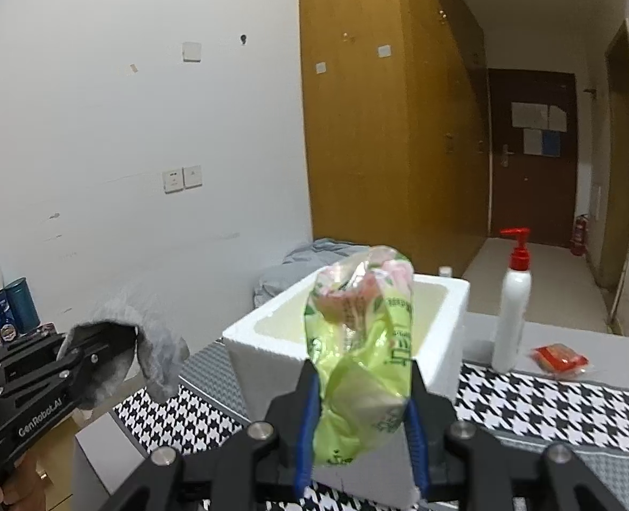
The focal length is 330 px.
Question: Report the depth value at the spot at 340,313. (Unit: cm) Just the number.
Answer: 12

Question: Give me the range from the camera to the spot at 594,154. (Unit: cm) Just the number.
Answer: 236

Question: Can you estimate how far the spot at 426,105 is from the spot at 594,154? (Unit: cm) Just the number.
Answer: 245

Question: If I'm looking through this camera, how far away is the spot at 287,123? (Unit: cm) Just the number.
Answer: 160

Question: The spot at 426,105 or the spot at 609,184, which one's closer?
Answer: spot at 426,105

Question: Say which is nearer to the lens: the spot at 531,277 or the spot at 442,297.
Answer: spot at 442,297

